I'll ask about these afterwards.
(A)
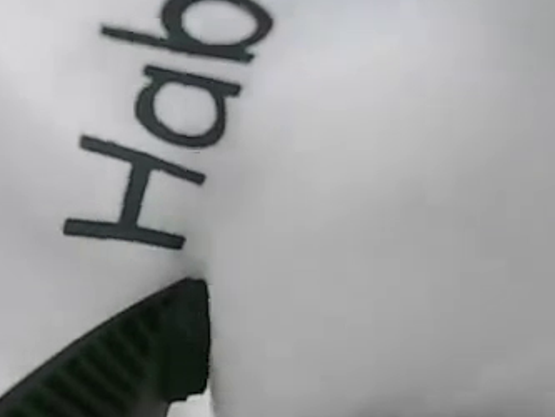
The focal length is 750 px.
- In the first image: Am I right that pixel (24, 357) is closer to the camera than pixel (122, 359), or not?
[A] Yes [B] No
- B
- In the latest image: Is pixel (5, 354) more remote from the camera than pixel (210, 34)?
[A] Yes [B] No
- A
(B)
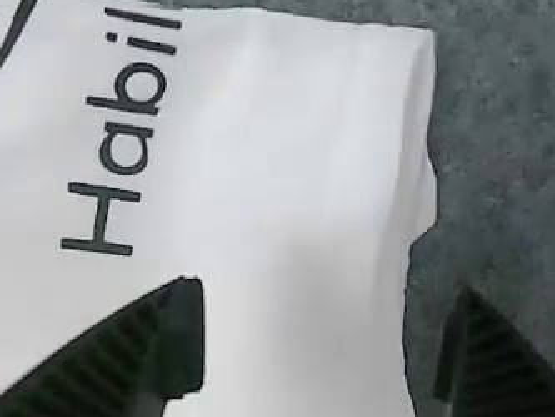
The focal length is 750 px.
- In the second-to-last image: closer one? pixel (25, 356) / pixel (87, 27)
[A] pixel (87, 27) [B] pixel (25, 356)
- A
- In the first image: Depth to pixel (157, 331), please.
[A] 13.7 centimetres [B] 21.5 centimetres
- A
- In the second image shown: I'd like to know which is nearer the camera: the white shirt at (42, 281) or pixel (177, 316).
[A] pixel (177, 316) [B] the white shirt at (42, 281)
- A
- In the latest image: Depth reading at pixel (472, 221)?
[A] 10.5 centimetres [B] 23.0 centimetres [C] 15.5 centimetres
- B
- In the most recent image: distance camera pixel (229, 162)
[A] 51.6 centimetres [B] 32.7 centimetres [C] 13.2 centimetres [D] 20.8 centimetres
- D
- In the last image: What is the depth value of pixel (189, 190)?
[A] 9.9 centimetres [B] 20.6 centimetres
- B
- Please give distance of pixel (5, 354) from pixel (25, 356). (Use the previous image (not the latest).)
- 0.4 centimetres
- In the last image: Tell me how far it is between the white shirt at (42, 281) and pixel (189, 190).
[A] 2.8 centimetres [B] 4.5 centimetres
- B
